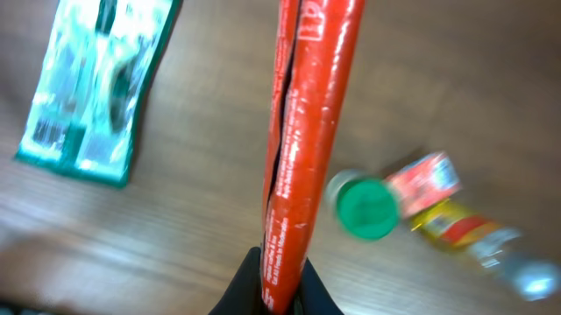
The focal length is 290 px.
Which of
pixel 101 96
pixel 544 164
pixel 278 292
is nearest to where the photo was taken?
pixel 278 292

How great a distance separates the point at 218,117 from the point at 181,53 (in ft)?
0.306

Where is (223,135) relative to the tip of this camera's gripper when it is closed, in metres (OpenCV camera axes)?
(-0.070, -0.063, 0.277)

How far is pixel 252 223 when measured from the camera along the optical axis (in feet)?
1.258

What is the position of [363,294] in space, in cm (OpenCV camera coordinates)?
(11.9, 19.1, 39.3)

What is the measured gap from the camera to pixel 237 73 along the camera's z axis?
14.34 inches

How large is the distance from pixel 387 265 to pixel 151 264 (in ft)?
1.064

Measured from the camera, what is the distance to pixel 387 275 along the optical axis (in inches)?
15.35

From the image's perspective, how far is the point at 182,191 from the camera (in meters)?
0.379

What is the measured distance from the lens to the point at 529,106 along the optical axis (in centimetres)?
36.8

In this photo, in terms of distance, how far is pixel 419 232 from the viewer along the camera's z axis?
37.9 centimetres

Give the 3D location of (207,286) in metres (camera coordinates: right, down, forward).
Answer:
(-0.097, 0.180, 0.392)

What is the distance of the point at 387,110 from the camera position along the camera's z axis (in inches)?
14.51

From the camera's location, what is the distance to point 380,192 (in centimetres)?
29.1

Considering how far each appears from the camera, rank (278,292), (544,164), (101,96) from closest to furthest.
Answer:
(278,292) → (101,96) → (544,164)

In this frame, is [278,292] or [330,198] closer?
[278,292]

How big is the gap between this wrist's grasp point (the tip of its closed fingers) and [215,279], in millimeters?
337

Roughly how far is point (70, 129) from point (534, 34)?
603 millimetres

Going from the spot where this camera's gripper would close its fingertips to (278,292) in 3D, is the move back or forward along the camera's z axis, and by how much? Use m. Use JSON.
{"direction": "back", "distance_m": 0.025}

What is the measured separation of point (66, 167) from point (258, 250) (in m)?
0.380

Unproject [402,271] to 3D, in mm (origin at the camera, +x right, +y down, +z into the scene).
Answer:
(172, 158, 389)

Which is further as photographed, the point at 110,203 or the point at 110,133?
the point at 110,203

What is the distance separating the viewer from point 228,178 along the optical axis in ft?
1.237

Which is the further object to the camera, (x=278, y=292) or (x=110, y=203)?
(x=110, y=203)

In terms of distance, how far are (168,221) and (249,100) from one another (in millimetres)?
196

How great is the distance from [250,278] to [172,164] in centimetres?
33.3

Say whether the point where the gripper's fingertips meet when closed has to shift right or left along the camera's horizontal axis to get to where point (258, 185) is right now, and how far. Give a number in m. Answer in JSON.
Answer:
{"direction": "left", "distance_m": 0.026}
